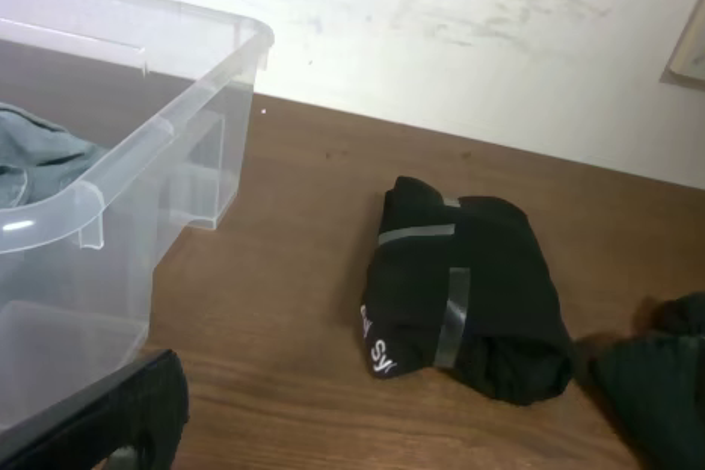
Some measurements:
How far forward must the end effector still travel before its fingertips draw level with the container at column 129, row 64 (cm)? around 31.8 cm
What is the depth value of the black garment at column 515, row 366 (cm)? around 28.6 cm
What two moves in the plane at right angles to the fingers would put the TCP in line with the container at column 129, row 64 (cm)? left 23.0 cm / up 0.7 cm
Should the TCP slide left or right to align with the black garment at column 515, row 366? right
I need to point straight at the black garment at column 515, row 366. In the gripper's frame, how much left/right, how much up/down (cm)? right 5.6 cm / down 13.8 cm
